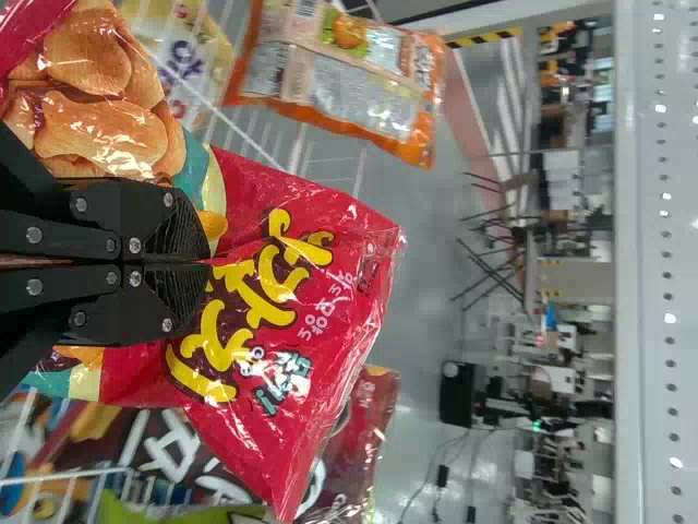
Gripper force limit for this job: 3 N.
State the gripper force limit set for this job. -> 3 N
Which is at less depth: the red bag at x=316, y=326 or point x=167, y=415? Answer in a sentence. -> Between the red bag at x=316, y=326 and point x=167, y=415, the one more in the foreground is the red bag at x=316, y=326.
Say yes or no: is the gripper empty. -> No, the gripper is holding a snack bag.
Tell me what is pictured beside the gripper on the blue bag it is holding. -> The held bag is red, not blue; it pictures chips.
Please compute the straight-line distance between the red bag at x=316, y=326 and point x=369, y=502. Answer in a sentence. -> The segment joining the red bag at x=316, y=326 and point x=369, y=502 has a length of 257 mm.
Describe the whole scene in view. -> A black gripper holds a shiny snack bag with pictures of chips and yellow Korean lettering, with other colorful packets around it on a wire rack. A pale metal strip with holes runs along the right side. In the background is a cluttered indoor workspace with a gray floor, tables and equipment.
